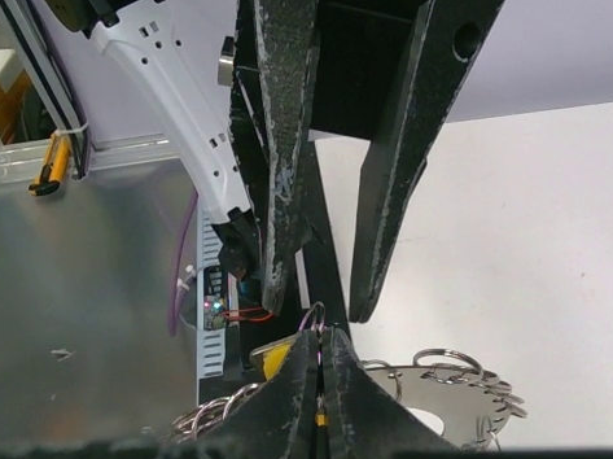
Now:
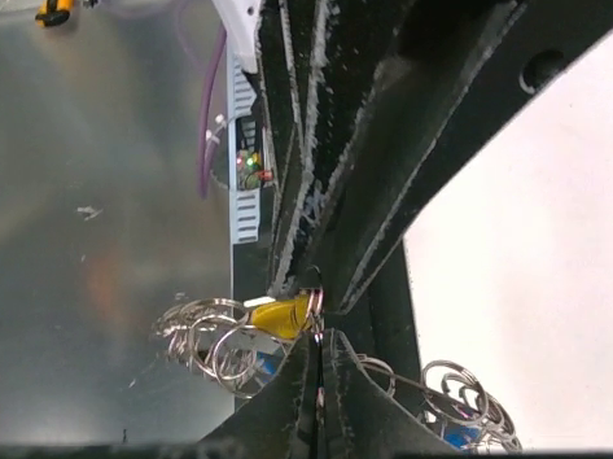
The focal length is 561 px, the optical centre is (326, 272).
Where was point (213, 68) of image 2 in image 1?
[184, 226]
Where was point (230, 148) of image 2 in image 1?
[198, 294]
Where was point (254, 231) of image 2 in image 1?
[219, 366]
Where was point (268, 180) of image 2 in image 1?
[234, 320]
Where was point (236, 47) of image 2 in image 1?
[205, 204]
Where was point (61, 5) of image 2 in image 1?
[53, 177]
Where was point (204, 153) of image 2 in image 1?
[174, 298]
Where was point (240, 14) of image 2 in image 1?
[208, 176]
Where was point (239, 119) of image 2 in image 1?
[206, 269]
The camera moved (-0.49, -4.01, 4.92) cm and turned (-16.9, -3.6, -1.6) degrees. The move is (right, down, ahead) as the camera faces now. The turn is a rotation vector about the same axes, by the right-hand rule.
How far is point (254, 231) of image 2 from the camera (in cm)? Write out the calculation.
Same point in image 1: (219, 366)
Lens distortion: small
Without the rotation = (219, 366) rotated by (16.9, 3.6, 1.6) degrees = (256, 197)
Parallax in y = 197 - 231 = -34 px
Pixels from centre = 197 - 272 = -75 px
Depth = (focal length · move down - pixels from centre · move ahead) / parallax = (561 · (-4.01) - (-75) · 4.92) / (-34) = (-2249.61 - (-369)) / (-34) = -1880.61 / (-34) = 55.3 cm
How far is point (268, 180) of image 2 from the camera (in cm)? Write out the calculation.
Same point in image 1: (234, 320)
Lens distortion: small
Without the rotation = (234, 320) rotated by (16.9, 3.6, 1.6) degrees = (270, 151)
Parallax in y = 151 - 180 = -29 px
Pixels from centre = 151 - 272 = -121 px
Depth = (focal length · move down - pixels from centre · move ahead) / parallax = (561 · (-4.01) - (-121) · 4.92) / (-29) = (-2249.61 - (-595.32)) / (-29) = -1654.29 / (-29) = 57.0 cm
